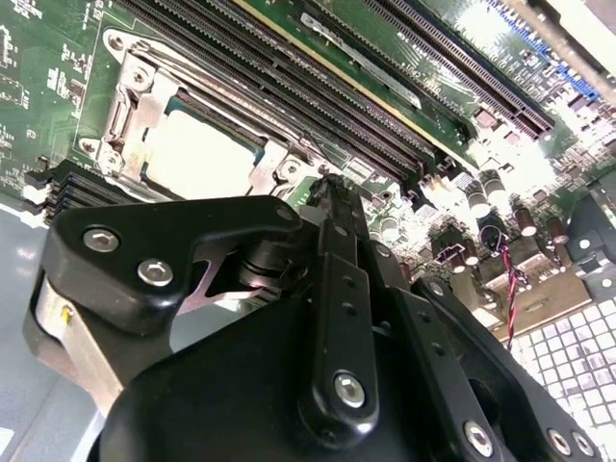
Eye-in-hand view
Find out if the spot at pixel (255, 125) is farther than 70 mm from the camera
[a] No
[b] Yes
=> b
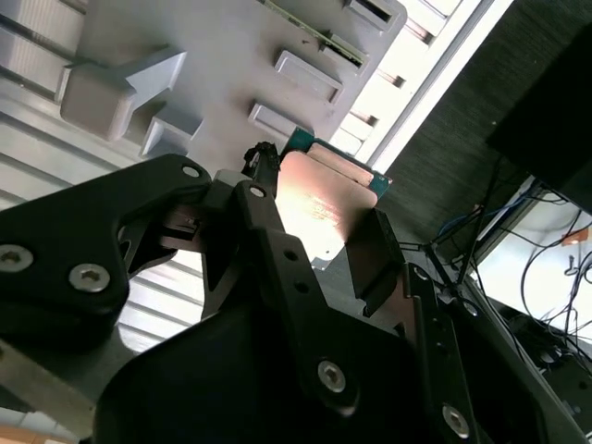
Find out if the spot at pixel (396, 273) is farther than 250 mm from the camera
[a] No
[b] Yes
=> a
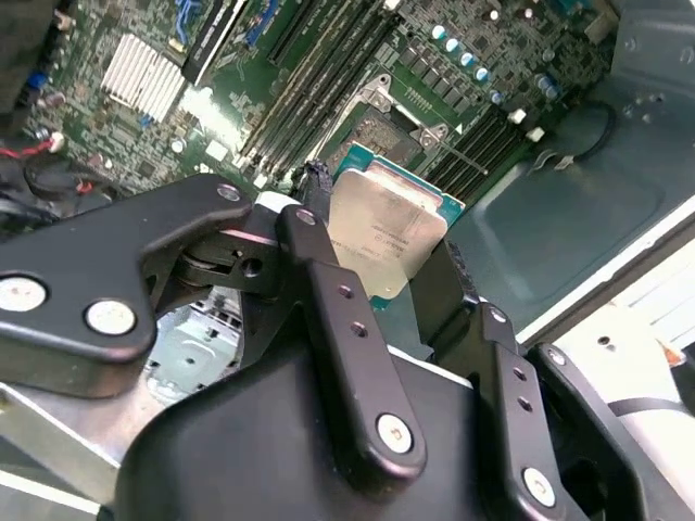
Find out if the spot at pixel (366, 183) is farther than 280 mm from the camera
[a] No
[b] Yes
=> a
